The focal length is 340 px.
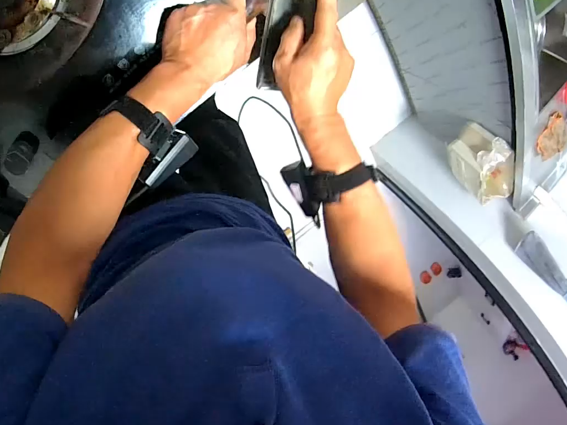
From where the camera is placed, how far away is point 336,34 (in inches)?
13.32

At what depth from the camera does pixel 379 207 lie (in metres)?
0.38

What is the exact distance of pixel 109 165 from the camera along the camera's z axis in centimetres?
26.2

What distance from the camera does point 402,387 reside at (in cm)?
21.0

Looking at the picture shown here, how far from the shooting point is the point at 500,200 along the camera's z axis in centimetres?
120.4

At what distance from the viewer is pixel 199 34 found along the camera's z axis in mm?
316

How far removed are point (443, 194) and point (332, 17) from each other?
1305 mm

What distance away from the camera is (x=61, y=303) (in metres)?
0.21

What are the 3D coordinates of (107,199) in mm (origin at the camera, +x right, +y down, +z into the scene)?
(-151, -13, 267)

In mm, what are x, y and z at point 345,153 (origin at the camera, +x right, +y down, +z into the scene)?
(72, -68, 383)

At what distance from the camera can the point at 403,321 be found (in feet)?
1.11

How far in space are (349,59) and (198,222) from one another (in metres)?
0.28

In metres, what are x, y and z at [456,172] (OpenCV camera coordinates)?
(0.725, -0.170, 1.277)

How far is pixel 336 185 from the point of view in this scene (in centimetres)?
37.8
